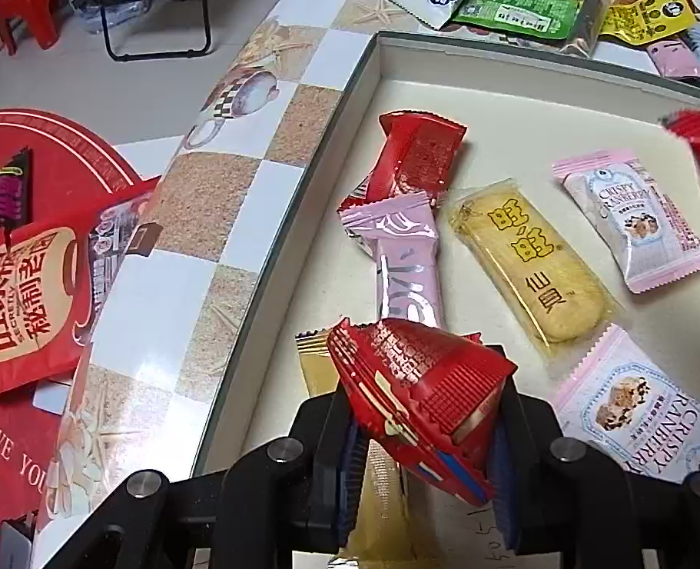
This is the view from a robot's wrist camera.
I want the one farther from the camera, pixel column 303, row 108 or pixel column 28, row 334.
pixel column 28, row 334

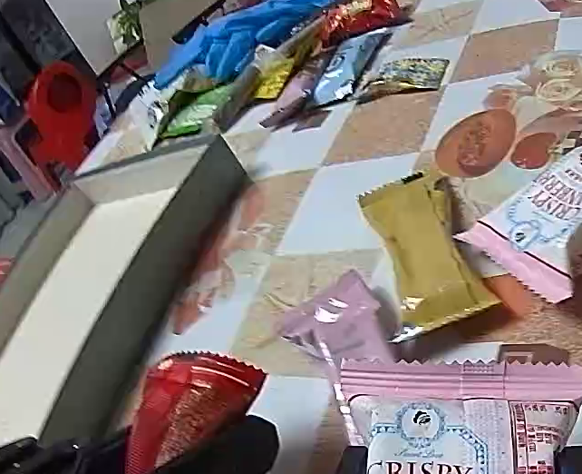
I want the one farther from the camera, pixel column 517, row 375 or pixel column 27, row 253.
pixel column 27, row 253

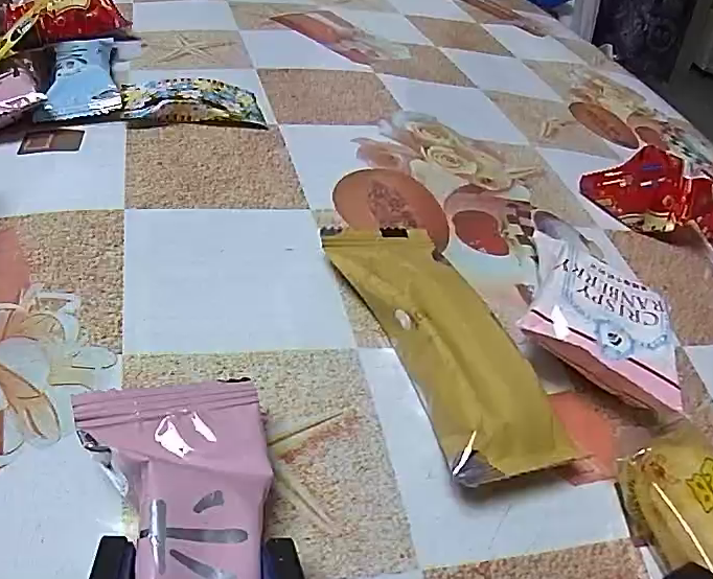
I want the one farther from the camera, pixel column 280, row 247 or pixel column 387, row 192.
pixel column 387, row 192

